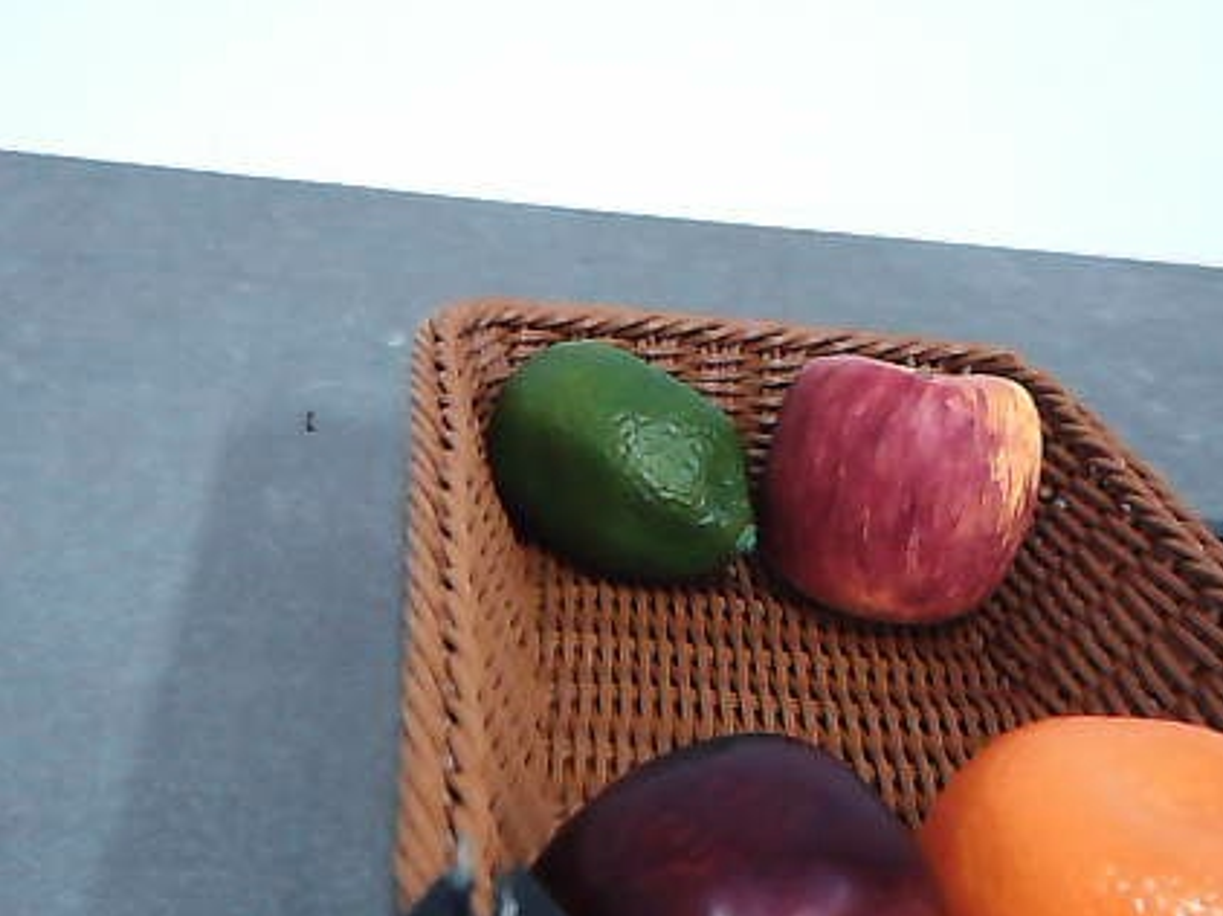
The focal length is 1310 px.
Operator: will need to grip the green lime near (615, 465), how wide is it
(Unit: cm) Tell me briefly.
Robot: roughly 7.8 cm
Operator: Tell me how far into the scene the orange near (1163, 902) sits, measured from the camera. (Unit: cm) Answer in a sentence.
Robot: Its depth is about 20.8 cm.
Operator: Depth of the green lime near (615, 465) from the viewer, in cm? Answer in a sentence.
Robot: The green lime near (615, 465) sits about 34.9 cm away.
